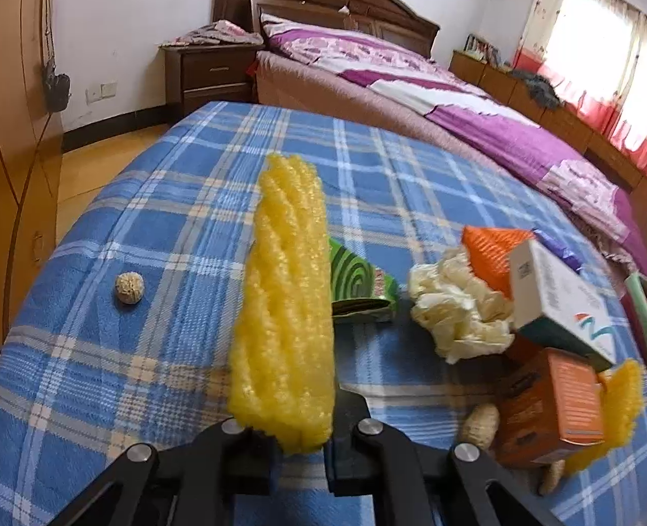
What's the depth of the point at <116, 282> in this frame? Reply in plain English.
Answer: It's 13.4 centimetres away.
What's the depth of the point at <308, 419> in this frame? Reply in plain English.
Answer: It's 7.0 centimetres away.
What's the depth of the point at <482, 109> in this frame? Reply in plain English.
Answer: It's 126.8 centimetres away.
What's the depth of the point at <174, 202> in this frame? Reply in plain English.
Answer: It's 19.7 centimetres away.
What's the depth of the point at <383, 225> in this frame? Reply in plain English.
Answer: It's 23.0 centimetres away.
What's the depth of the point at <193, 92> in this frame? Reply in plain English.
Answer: It's 127.8 centimetres away.
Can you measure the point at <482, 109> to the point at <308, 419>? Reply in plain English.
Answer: Roughly 165.1 centimetres.
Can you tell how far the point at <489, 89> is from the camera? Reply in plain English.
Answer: The depth is 253.4 centimetres.
